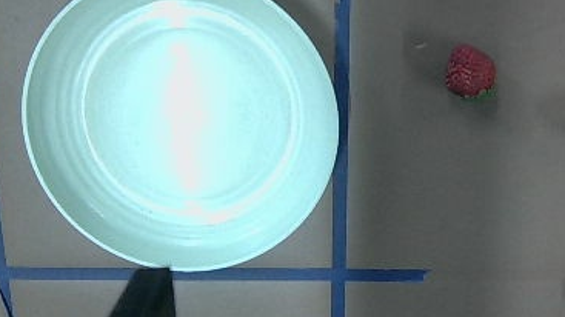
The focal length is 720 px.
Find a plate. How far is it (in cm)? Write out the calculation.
Position in the image: (180, 116)
Edge pixels: (22, 119), (337, 119)
Size in pixels = 337 − 22 = 315 px
Physical size ≈ 19.6 cm
Distance = focal length × physical size / size in pixels = 720 × 19.6 / 315 = 44.8 cm
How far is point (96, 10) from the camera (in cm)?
43.5
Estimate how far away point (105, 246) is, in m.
0.470
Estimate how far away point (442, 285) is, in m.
0.509
